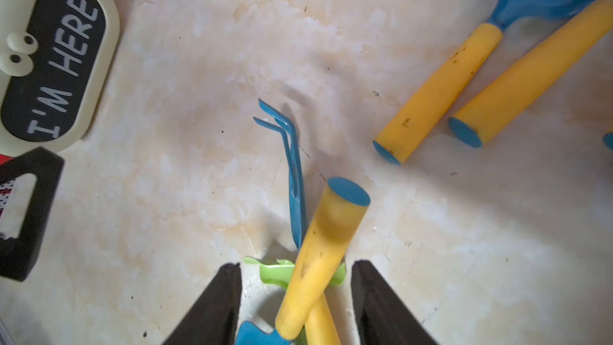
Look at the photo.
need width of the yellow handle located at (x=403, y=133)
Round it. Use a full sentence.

The real-world width of the yellow handle located at (x=403, y=133) is close to 2 centimeters.

